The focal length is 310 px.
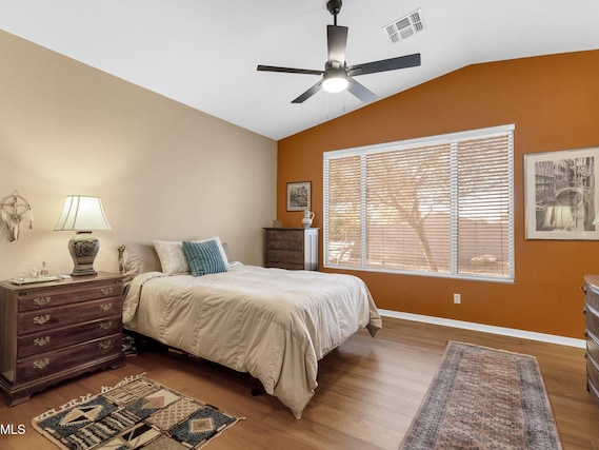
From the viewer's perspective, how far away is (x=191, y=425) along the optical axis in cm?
188

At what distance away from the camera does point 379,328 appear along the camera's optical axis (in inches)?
127

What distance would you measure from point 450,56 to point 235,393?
162 inches

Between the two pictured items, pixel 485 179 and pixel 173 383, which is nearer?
pixel 173 383

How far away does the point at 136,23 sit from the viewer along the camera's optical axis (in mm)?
2481

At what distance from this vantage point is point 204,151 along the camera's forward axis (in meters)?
4.17

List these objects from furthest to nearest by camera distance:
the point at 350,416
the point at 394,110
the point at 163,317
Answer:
the point at 394,110 > the point at 163,317 > the point at 350,416

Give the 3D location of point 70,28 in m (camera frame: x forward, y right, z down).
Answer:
(2.44, -1.88, -1.60)

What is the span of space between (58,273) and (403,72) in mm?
4282

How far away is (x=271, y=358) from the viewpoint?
206cm

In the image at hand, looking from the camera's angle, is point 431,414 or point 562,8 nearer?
point 431,414

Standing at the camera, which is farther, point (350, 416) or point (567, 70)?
point (567, 70)

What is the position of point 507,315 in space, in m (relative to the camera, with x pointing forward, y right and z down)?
(3.67, 2.40, 1.05)

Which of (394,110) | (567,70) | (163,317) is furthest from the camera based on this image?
(394,110)

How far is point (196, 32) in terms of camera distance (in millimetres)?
2688

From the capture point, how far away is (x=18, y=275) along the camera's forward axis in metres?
2.43

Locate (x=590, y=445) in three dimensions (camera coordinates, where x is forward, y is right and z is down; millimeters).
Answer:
(1850, 1666, 1267)

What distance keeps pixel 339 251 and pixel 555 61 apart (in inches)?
133

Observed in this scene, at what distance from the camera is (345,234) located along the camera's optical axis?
16.0ft

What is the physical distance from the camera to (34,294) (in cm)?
211

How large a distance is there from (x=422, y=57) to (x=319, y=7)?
5.20ft

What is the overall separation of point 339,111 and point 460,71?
1.61m

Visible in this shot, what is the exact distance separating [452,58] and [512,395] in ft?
11.4
